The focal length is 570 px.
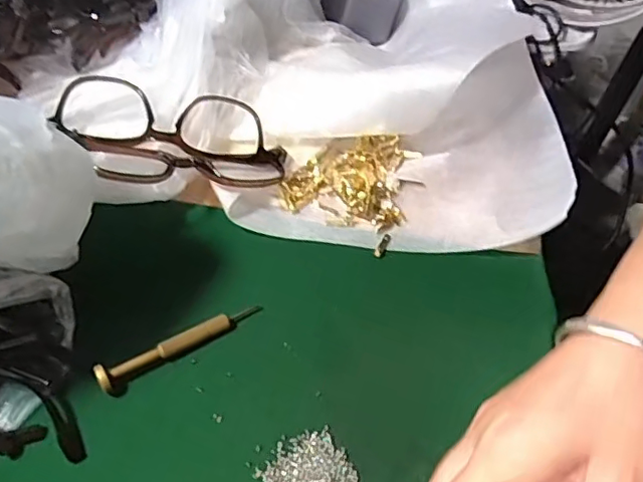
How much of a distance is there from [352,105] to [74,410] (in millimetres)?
247

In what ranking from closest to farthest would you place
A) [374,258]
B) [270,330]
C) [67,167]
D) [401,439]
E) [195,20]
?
[67,167] < [401,439] < [270,330] < [374,258] < [195,20]

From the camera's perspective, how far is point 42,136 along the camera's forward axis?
0.836 ft

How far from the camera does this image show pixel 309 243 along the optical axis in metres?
0.369

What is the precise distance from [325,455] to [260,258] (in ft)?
0.416

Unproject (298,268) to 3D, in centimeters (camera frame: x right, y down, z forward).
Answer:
(-1.4, 1.7, 35.7)

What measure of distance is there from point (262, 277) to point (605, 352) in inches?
7.81

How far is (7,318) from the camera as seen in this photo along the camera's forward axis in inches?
11.89

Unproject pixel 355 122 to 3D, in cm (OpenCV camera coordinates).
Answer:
(2.3, -8.1, 38.8)

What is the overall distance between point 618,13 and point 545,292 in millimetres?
320

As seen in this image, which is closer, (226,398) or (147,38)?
(226,398)

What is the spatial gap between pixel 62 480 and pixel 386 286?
0.657 feet

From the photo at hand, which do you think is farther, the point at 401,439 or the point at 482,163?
the point at 482,163

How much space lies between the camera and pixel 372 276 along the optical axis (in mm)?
356

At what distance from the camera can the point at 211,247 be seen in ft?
1.193

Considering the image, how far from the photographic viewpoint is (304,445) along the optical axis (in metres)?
0.289

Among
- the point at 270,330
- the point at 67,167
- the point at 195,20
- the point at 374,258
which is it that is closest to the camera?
the point at 67,167

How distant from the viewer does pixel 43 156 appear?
10.13 inches

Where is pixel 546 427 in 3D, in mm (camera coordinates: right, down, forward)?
(81, 68, 208)

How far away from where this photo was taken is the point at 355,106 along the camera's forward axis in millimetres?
382

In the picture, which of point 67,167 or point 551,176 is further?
point 551,176

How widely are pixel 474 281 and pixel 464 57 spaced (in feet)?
0.488

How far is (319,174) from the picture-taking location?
40.8 centimetres
